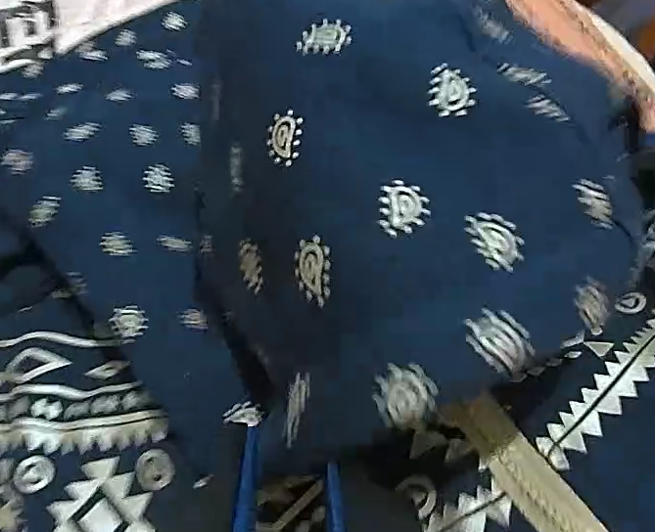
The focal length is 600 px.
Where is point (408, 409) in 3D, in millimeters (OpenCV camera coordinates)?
(15, 26, 109)

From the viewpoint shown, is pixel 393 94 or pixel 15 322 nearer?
pixel 393 94

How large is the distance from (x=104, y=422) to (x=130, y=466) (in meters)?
0.018

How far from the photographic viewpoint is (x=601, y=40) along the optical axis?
0.387 metres

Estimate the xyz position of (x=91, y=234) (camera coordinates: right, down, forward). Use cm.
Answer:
(-8.2, -1.2, 19.8)

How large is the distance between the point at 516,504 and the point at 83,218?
0.168 m

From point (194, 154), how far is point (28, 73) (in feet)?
0.411

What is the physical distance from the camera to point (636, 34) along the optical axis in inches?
59.82

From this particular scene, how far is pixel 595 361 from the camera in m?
0.163

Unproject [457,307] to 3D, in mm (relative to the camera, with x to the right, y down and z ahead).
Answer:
(25, 8, 112)

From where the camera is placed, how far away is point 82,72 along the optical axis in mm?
265

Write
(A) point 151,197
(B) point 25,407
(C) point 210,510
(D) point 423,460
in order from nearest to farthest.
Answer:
(C) point 210,510, (D) point 423,460, (B) point 25,407, (A) point 151,197

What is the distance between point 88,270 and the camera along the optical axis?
19.1 cm

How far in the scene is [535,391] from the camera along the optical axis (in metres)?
0.160

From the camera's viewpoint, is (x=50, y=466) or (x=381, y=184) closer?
(x=381, y=184)

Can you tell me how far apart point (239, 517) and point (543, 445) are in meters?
0.095

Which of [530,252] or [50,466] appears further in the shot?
[50,466]

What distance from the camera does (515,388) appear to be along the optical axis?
0.162m

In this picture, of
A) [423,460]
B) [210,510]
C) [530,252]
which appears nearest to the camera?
[210,510]

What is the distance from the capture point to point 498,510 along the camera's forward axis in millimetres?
139

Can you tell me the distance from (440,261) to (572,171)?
0.037 m

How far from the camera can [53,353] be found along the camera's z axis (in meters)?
0.192

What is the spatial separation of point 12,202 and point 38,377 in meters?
0.075
